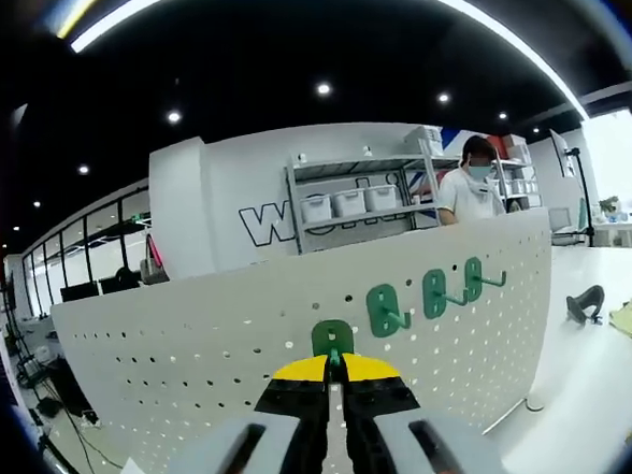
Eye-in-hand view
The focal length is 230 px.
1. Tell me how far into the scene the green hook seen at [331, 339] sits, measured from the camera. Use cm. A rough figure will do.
About 12 centimeters
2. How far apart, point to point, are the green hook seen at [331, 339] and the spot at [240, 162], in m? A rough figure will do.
About 2.77 meters
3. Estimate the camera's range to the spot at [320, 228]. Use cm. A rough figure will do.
About 258 centimeters
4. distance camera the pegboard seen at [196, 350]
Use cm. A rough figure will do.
About 15 centimeters
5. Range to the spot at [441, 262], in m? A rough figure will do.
About 0.17 meters
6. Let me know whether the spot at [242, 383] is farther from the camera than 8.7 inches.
No
